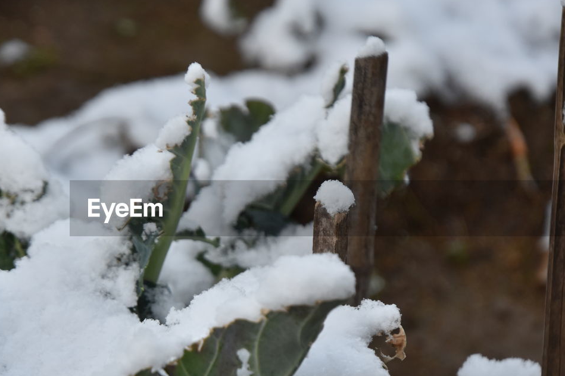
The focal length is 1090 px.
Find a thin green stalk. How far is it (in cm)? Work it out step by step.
Position in the image: (178, 184)
Edges: (152, 282), (203, 79)
Apparent span = √((203 - 152)² + (282 - 79)²) = 209 px
Real span ≈ 13.9 cm
Distance from the camera = focal length · real span / apparent span = 1090 · 13.9 / 209 = 72.5 cm
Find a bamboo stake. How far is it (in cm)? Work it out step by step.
Position in the image: (365, 163)
Edges: (358, 302), (368, 55)
Apparent span = √((368 - 358)² + (302 - 55)²) = 247 px
Real span ≈ 17.5 cm
Distance from the camera = focal length · real span / apparent span = 1090 · 17.5 / 247 = 77.2 cm
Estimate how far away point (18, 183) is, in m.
0.820
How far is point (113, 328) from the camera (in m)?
0.704
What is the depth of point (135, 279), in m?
0.735
